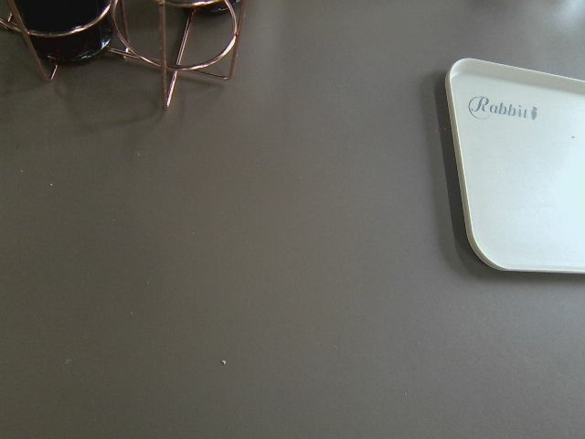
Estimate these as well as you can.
1. What depth does the camera see point <515, 253> at in inches? A rough figure will do. Write numbers in words.
Fifteen inches.
2. I need to know which of point <186, 168> and point <163, 378> is farther from the camera.
Point <186, 168>.
3. Would you say point <536, 269> is behind point <129, 264>, depth-wise, from the camera's view? True or false?
True.
4. what's the real distance point <515, 253> to point <186, 168>
Report lengths in inches. A rough figure will do. Write numbers in words.
Twelve inches.
5. Estimate the distance from the camera to point <128, 56>. Report lengths in inches. A rough figure will do. Write numbers in words.
Fourteen inches.
6. Report the point-to-point distance between point <129, 264> and point <163, 378>. Report lengths in inches. A rough figure will do. Write numbers in words.
Three inches.
